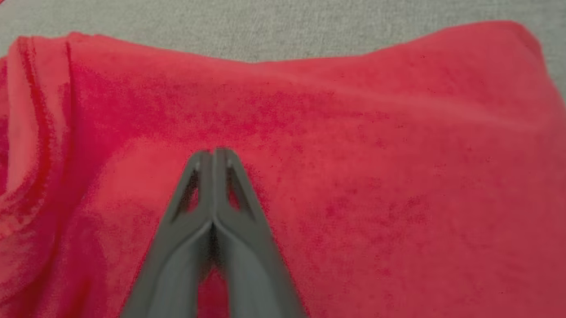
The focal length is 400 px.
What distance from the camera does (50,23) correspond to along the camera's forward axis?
0.28 m

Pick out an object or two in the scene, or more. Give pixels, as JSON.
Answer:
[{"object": "red garment", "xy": [369, 164]}]

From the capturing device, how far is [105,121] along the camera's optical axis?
5.06 inches

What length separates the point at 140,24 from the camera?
241 mm

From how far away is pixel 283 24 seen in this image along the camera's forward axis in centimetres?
20.8

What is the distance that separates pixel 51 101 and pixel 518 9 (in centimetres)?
18.7

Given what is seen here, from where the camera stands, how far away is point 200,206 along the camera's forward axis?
0.08 m

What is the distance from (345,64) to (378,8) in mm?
73

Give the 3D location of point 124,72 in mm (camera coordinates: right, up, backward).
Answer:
(-53, 29, -130)

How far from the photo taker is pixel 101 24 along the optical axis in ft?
0.84

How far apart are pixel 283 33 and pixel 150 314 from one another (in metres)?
0.17

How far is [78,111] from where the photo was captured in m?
0.13

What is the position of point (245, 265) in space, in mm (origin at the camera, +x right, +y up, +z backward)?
(-6, -18, -72)

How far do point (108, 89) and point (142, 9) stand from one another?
0.15 metres

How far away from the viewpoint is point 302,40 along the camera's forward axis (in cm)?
19.9
